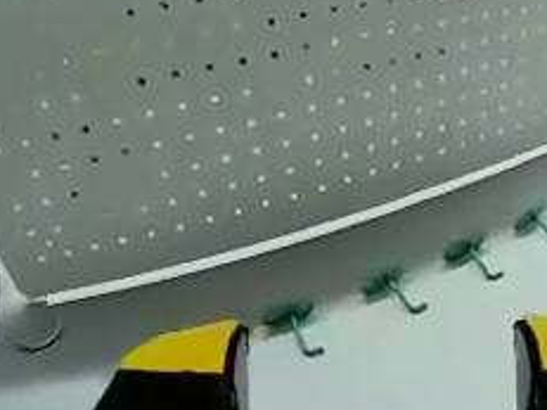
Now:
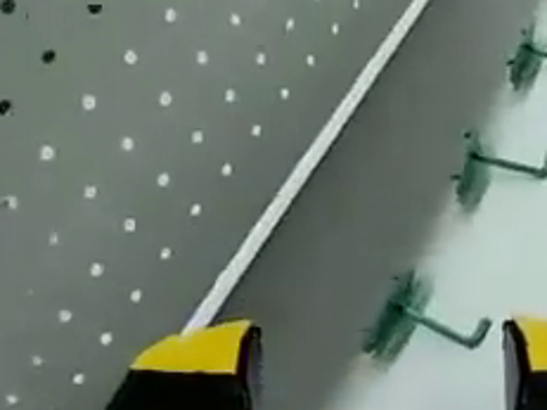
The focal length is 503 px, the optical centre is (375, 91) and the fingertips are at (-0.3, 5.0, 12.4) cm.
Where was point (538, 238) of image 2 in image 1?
[384, 337]
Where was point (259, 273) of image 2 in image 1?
[226, 271]
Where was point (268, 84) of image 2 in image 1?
[287, 186]
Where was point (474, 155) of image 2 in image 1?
[387, 280]
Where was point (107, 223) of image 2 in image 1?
[162, 193]
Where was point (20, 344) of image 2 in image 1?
[80, 210]
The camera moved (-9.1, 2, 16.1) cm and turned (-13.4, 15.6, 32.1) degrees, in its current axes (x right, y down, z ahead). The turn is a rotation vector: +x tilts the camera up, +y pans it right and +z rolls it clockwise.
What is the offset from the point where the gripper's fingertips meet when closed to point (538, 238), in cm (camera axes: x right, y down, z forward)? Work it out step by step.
Match in image 1: (384, 337)
Lens distortion: large, but it has little effect on this depth
With the camera's turn undone = (384, 337) rotated by (13.4, -15.6, -32.1) degrees = (346, 207)
Parallax in x = 346 − 538 = -192 px
Pixels from centre = 346 − 375 = -29 px
Depth = (focal length × move right − pixels from centre × move ahead) ÷ parallax = (503 × (-9.1) − (-29) × 16.1) ÷ (-192) = (-4577.3 − (-466.9)) ÷ (-192) = -4110.4 ÷ (-192) = 21.4 cm
Right of the camera ≈ 7.5 cm
Down from the camera ≈ 6.7 cm
Offset = (right, down, depth) − fingertips = (7.5, 6.7, 21.4) − (-0.3, 5.0, 12.4) = (7.8, 1.7, 9.0) cm
Is that point where the fingertips would close? no
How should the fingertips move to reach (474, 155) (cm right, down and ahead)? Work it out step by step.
Match in image 1: (387, 280)
Lens distortion: small
With the camera's turn undone = (387, 280) rotated by (13.4, -15.6, -32.1) degrees = (321, 164)
Parallax in x = 321 − 474 = -153 px
Pixels from centre = 321 − 375 = -54 px
Depth = (focal length × move right − pixels from centre × move ahead) ÷ parallax = (503 × (-9.1) − (-54) × 16.1) ÷ (-153) = (-4577.3 − (-869.4)) ÷ (-153) = -3707.9 ÷ (-153) = 24.2 cm
Right of the camera = (x − centre x) × depth ÷ focal length = (474 − 375) × 24.2 ÷ 503 = 4.8 cm
Down from the camera = (y − centre y) × depth ÷ focal length = (155 − 91) × 24.2 ÷ 503 = 3.1 cm
Offset = (right, down, depth) − fingertips = (4.8, 3.1, 24.2) − (-0.3, 5.0, 12.4) = (5.1, -1.9, 11.8) cm
Is that point where the fingertips would close? no
